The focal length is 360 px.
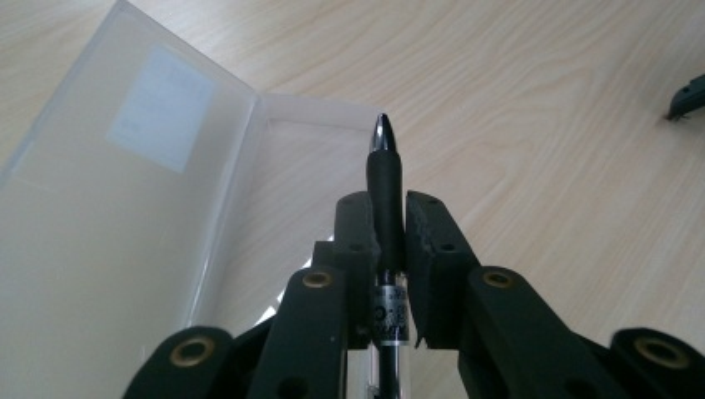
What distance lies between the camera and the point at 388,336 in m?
0.087

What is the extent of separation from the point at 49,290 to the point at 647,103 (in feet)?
1.127

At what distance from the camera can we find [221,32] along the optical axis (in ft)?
0.811

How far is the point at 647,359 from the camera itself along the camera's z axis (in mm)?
54

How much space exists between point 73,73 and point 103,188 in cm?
4.5

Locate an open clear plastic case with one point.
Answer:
[125,218]

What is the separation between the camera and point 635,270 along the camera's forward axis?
0.619 feet

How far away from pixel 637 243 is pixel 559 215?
0.144ft

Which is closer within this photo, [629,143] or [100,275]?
[100,275]

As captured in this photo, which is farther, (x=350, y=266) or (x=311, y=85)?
(x=311, y=85)

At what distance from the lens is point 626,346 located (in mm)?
56

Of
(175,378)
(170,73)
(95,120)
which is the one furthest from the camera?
(170,73)

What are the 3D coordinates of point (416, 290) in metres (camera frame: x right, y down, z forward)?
(0.015, 0.022, 0.087)

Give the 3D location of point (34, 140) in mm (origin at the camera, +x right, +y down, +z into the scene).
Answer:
(-107, -20, 120)

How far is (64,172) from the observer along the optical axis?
0.410 feet

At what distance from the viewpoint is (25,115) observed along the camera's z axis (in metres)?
0.205

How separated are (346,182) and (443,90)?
0.096 m

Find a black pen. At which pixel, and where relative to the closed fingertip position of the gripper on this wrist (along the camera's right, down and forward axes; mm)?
(383, 177), offset (0, -15, 2)

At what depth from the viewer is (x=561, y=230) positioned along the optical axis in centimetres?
19.6
